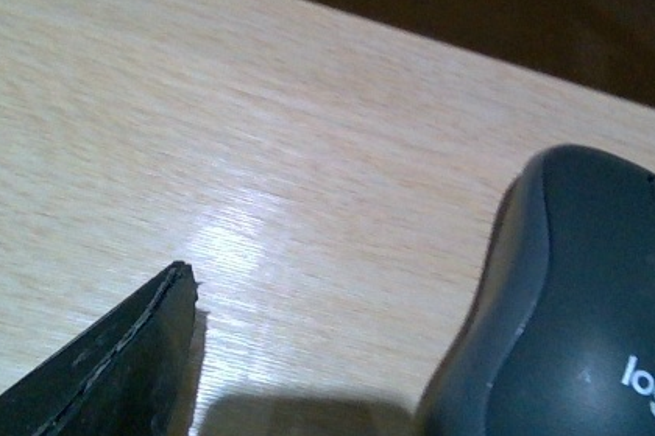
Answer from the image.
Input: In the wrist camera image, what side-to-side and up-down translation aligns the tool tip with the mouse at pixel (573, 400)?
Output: Right: 2.3 centimetres / down: 1.9 centimetres
